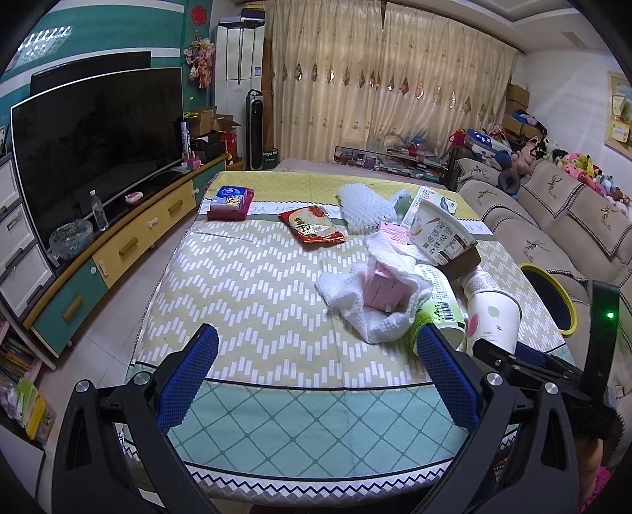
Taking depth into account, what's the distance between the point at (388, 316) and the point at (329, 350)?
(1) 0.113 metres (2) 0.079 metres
2

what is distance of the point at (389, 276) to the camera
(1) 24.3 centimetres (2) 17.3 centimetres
1

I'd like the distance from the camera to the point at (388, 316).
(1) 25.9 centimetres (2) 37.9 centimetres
1

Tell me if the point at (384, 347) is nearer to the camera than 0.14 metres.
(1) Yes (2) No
2

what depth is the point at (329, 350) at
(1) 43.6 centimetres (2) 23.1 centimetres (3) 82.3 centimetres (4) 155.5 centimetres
2

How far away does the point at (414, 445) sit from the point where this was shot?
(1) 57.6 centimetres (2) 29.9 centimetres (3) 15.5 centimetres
3

